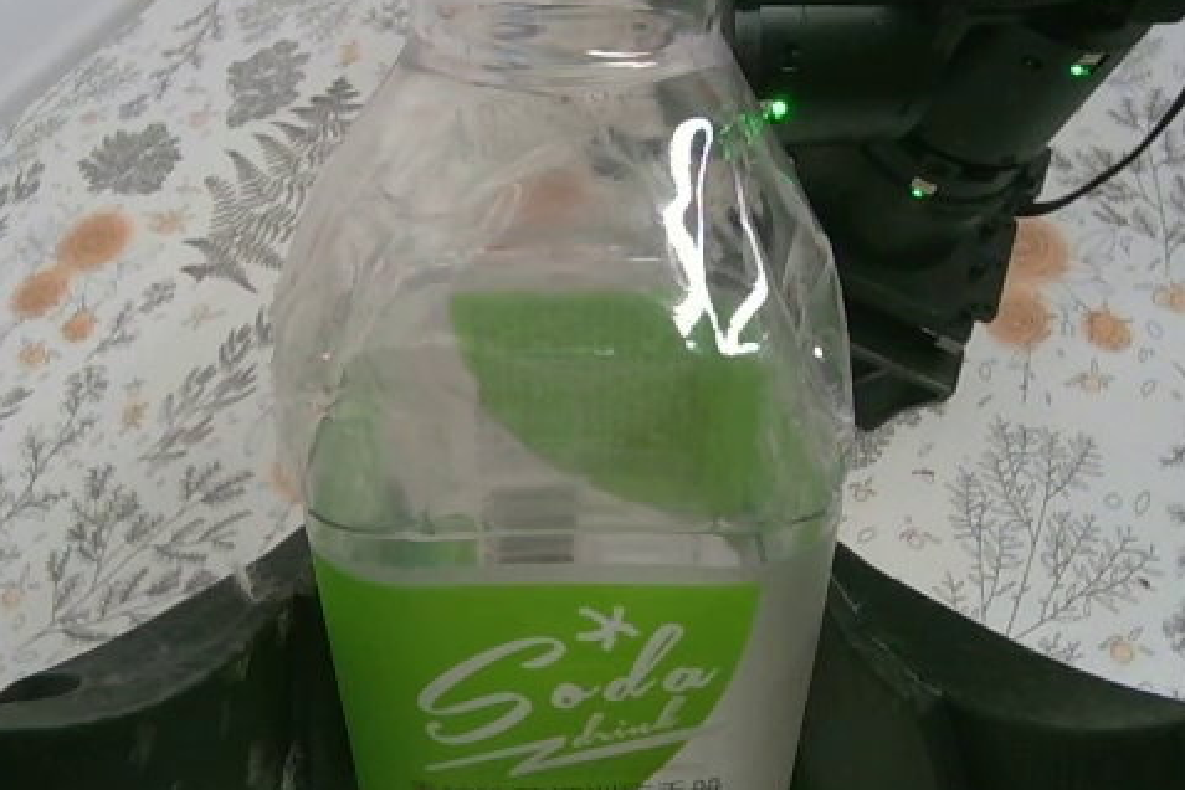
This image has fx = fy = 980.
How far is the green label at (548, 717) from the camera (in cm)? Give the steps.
Actual size ≈ 3.7 cm
Edge pixels: (344, 707), (711, 726)
Size in the image = √((711 − 344)² + (726 − 707)²) = 367 px
Depth = focal length × actual size / size in the image = 980 × 3.7 / 367 = 9.9 cm
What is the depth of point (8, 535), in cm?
44.8
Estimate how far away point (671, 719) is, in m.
0.092
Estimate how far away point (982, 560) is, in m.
0.388
